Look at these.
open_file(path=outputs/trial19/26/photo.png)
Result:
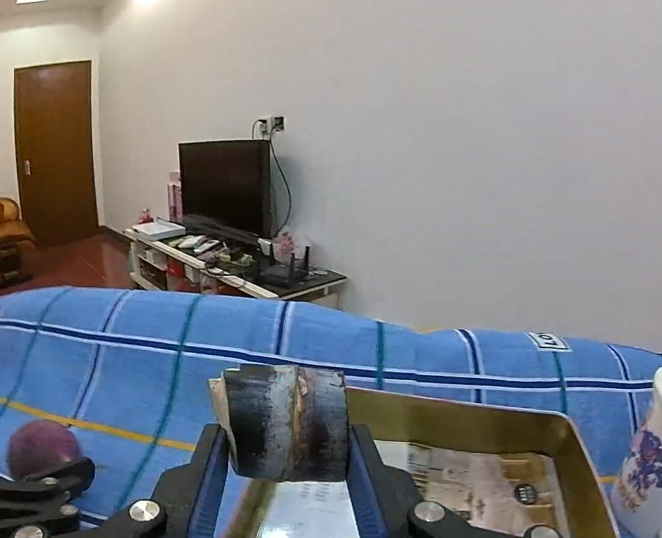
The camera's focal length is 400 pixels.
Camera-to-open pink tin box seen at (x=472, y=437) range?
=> ~0.25 m.
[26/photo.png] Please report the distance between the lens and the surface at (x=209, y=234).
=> ~2.03 m.
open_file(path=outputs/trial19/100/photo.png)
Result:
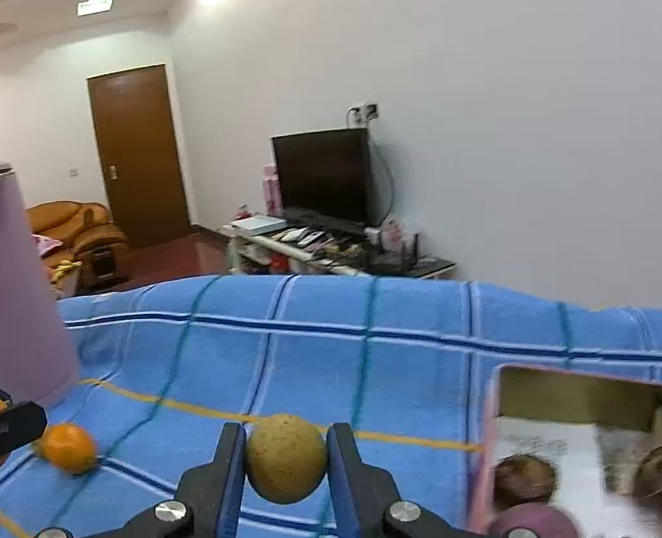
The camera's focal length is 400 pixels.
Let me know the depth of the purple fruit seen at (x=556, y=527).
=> ~0.11 m.
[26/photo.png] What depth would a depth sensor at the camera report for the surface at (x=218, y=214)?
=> ~1.97 m.
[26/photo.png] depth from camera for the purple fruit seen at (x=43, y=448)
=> ~0.17 m.
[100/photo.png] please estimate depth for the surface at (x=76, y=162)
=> ~3.53 m.
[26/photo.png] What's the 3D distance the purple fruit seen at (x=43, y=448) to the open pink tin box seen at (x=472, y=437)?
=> ~0.28 m.
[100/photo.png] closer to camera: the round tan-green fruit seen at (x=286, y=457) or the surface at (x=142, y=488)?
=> The round tan-green fruit seen at (x=286, y=457).
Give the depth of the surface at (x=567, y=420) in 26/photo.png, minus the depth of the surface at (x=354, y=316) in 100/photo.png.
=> -0.08 m.
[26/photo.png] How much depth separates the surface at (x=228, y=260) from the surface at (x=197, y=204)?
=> ~0.41 m.
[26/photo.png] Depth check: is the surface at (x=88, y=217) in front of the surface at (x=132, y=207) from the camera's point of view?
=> No.
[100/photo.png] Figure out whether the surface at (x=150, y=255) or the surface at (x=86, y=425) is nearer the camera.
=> The surface at (x=86, y=425).
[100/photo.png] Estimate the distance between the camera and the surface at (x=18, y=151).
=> ~3.11 m.
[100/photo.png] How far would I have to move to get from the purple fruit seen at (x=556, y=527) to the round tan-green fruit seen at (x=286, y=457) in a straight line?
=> ~0.12 m.
